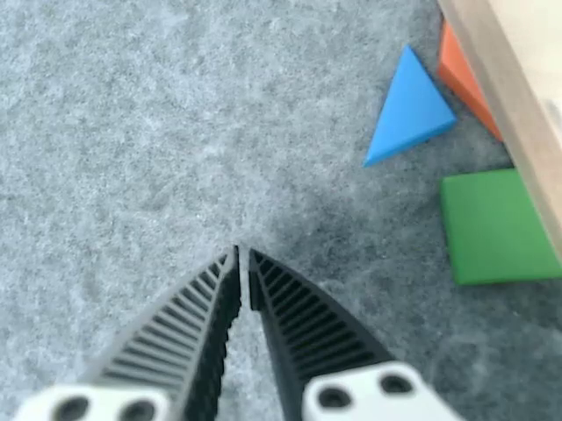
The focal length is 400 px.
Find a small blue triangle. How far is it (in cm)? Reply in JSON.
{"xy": [416, 114], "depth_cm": 12.8}
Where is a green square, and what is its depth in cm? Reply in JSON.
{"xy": [498, 241], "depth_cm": 11.0}
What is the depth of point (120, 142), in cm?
16.3
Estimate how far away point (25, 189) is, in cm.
17.2
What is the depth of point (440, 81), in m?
0.133
